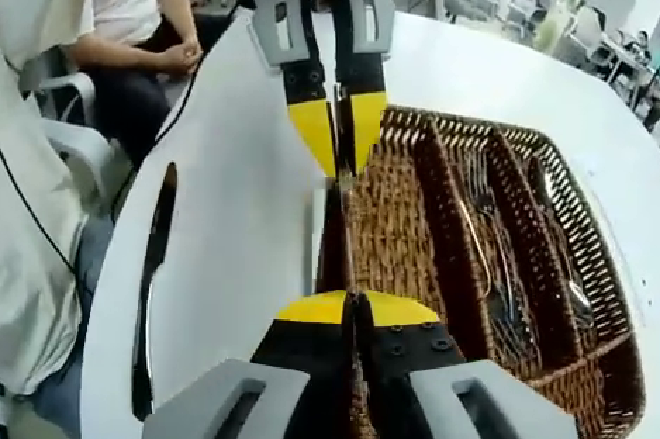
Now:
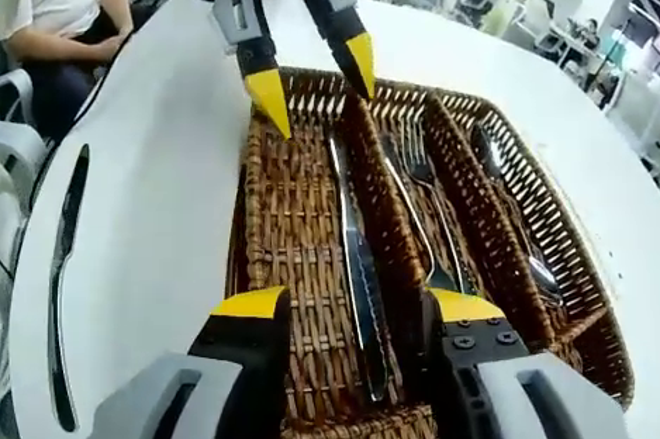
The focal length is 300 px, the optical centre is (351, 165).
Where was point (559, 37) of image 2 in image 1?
[610, 50]
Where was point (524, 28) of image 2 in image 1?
[576, 40]
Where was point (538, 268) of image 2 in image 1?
[576, 292]
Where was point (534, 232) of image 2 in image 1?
[576, 259]
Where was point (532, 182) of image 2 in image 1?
[578, 213]
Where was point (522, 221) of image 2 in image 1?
[567, 249]
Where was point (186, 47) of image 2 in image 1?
[262, 68]
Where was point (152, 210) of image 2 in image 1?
[245, 228]
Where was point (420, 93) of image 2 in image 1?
[485, 127]
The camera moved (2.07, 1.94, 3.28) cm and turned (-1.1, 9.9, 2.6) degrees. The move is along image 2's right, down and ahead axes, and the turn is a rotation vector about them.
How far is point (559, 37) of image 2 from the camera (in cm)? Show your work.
Match in image 1: (610, 50)
Lens distortion: too large to triangulate
Estimated depth ≈ 267.1 cm
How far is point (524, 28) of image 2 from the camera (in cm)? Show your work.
Match in image 1: (576, 40)
Lens distortion: too large to triangulate
Estimated depth ≈ 275.1 cm
